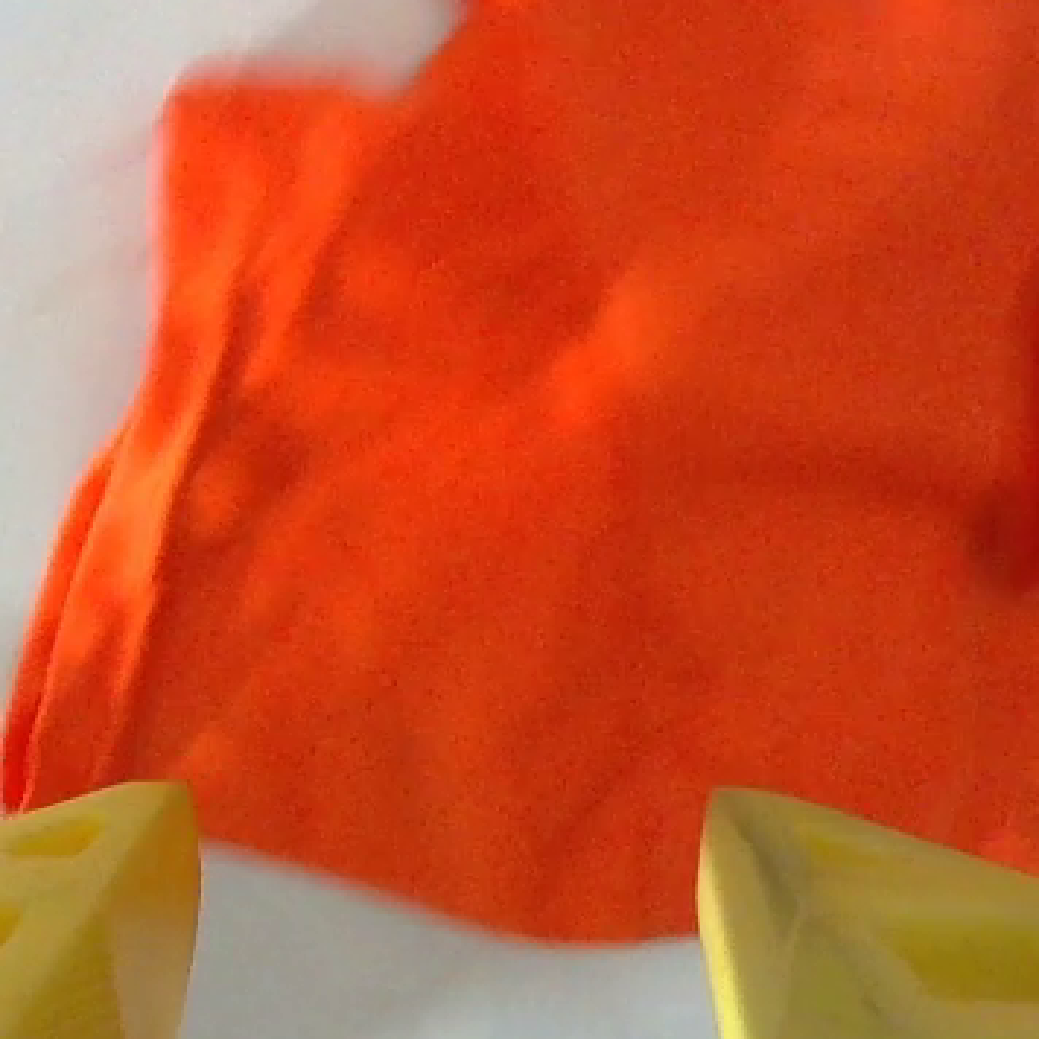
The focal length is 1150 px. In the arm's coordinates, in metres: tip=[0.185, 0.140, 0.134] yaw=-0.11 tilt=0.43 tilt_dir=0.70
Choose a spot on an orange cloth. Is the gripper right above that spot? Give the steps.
Orange cloth: pixel (678, 401)
Spot straight below the gripper: (251, 515)
Error right in the image ≈ 0.083 m
Error up in the image ≈ 0.018 m
Image right, in the arm's axes = (cos(yaw), sin(yaw)) = (cos(-0.11), sin(-0.11)) = (0.994, -0.110)
Image up, in the arm's axes = (-sin(yaw), cos(yaw)) = (0.110, 0.994)
Move = error right × image right + error up × image up = 0.083 × (0.994, -0.110) + 0.018 × (0.110, 0.994) = (0.084, 0.009) m
Target = tip + move = (0.185, 0.140) + (0.084, 0.009) = (0.269, 0.149) m
Distance to move = √(0.084² + 0.009²) = 0.084 m
Lined up (within 0.02 m)? 0.084 ≥ 0.02, so no
